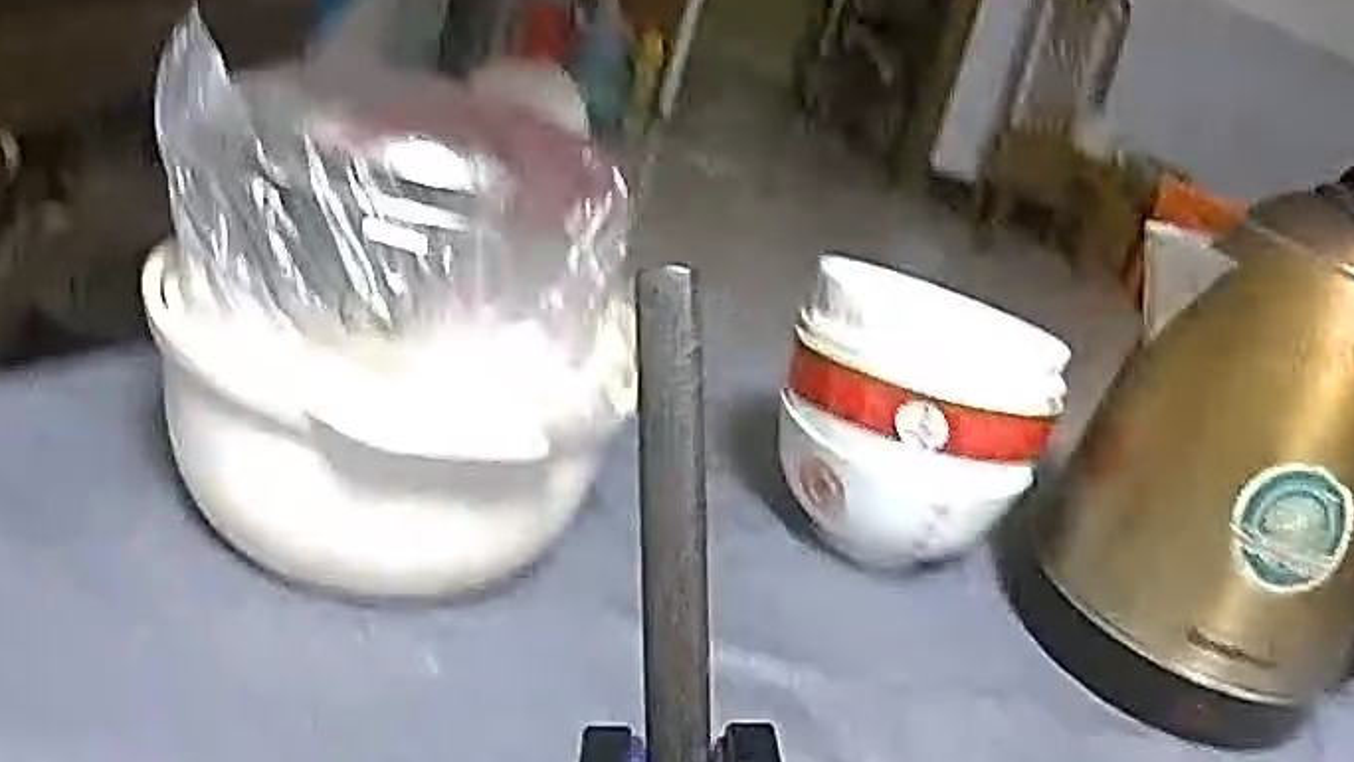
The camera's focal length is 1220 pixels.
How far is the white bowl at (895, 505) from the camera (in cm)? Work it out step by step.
Actual span ≈ 9.1 cm
Opposite edges: (783, 466), (991, 529)
Span in pixels = √((991 − 783)² + (529 − 466)²) = 217 px
Depth = focal length × actual span / span in pixels = 1220 × 9.1 / 217 = 51.2 cm
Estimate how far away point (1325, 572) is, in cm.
42.1
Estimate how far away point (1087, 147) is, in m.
4.35
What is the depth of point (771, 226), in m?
3.57
